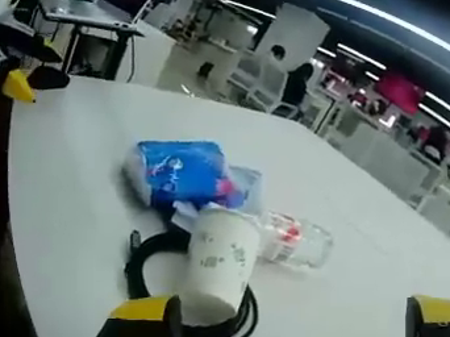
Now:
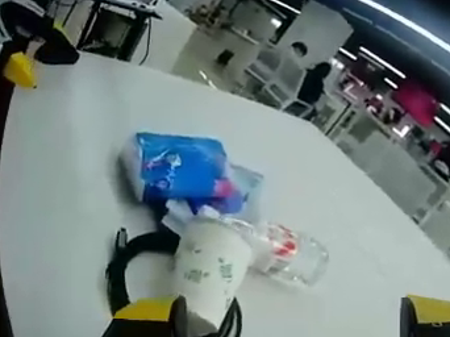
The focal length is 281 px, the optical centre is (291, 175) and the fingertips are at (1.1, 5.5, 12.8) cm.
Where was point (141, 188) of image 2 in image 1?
[148, 193]
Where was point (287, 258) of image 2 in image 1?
[293, 244]
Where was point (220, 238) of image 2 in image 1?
[230, 226]
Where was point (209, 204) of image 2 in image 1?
[214, 201]
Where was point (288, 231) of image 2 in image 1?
[291, 219]
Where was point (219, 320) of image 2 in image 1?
[236, 304]
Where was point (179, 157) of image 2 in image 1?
[180, 160]
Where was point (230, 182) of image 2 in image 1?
[231, 181]
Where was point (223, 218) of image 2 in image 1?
[229, 209]
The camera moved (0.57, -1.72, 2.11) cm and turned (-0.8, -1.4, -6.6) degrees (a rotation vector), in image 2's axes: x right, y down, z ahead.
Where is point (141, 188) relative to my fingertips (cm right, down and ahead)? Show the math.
Match in image 1: (148, 193)
Lens distortion: too large to triangulate
Depth ≈ 27.0 cm
Right of the camera ≈ -16.1 cm
Down from the camera ≈ 1.4 cm
From the fingertips = (right, down, depth) − fingertips = (-16.1, 1.4, 27.0) − (1.1, 5.5, 12.8) = (-17.2, -4.1, 14.2) cm
Is that point where the fingertips would close? no
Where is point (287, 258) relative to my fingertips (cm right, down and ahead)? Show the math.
Match in image 1: (293, 244)
Lens distortion: too large to triangulate
Depth ≈ 31.5 cm
Right of the camera ≈ -0.5 cm
Down from the camera ≈ 9.6 cm
From the fingertips = (right, down, depth) − fingertips = (-0.5, 9.6, 31.5) − (1.1, 5.5, 12.8) = (-1.6, 4.1, 18.7) cm
Is that point where the fingertips would close? no
